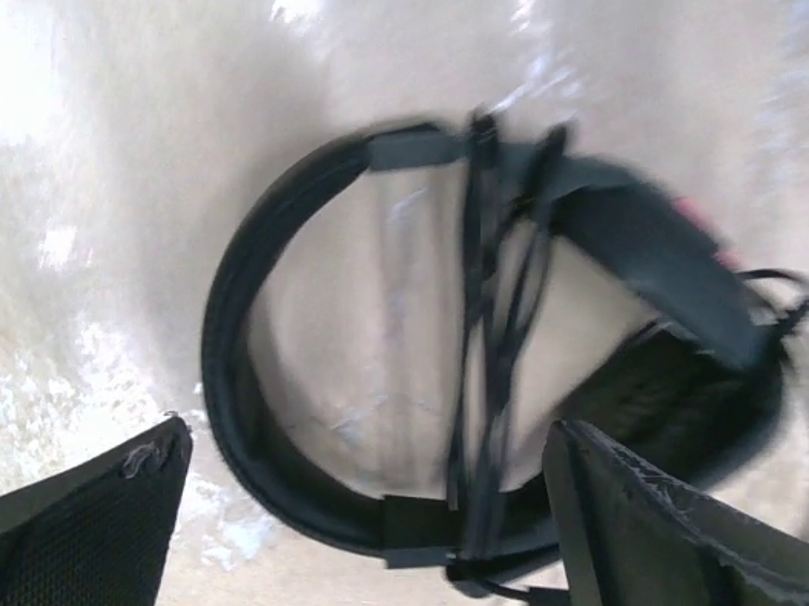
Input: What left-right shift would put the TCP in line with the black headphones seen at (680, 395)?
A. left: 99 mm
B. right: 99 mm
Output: B
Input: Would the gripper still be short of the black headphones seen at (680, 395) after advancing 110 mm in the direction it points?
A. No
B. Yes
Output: A
